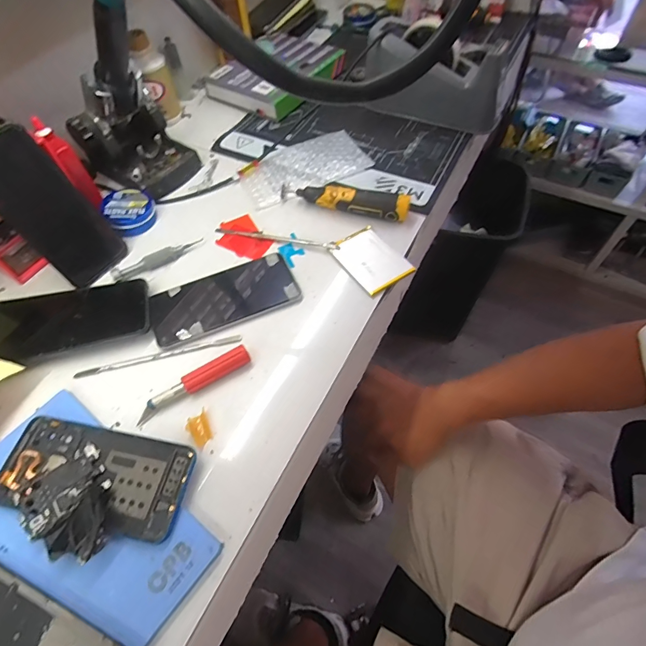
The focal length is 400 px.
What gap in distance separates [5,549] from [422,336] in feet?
3.57

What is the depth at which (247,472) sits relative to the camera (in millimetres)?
354

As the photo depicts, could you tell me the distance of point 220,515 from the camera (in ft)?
1.08

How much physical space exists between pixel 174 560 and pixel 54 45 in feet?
2.01

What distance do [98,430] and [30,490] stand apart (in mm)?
64

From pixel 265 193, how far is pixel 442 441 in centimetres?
39.7

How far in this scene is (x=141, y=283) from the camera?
445mm

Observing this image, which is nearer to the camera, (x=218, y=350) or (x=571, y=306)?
(x=218, y=350)

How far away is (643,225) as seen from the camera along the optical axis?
121.7 cm

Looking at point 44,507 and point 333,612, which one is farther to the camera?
point 333,612

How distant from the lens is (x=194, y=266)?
478 mm

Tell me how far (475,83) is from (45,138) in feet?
1.81

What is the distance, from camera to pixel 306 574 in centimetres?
96.1

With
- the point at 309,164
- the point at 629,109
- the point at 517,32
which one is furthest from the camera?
the point at 629,109

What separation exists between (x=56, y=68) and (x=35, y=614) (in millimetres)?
609

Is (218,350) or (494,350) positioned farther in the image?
(494,350)

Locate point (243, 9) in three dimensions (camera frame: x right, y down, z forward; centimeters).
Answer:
(-13.6, -53.3, 68.2)

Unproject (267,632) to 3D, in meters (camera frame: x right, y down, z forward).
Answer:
(-0.116, 0.649, 0.843)

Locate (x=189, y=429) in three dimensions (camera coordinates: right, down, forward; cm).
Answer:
(-12.0, 9.5, 36.0)

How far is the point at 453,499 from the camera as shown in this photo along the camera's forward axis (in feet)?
1.66

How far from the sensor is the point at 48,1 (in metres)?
0.47

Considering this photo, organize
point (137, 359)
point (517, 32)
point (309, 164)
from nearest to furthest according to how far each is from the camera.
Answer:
point (137, 359)
point (309, 164)
point (517, 32)

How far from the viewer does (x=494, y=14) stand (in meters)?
0.81
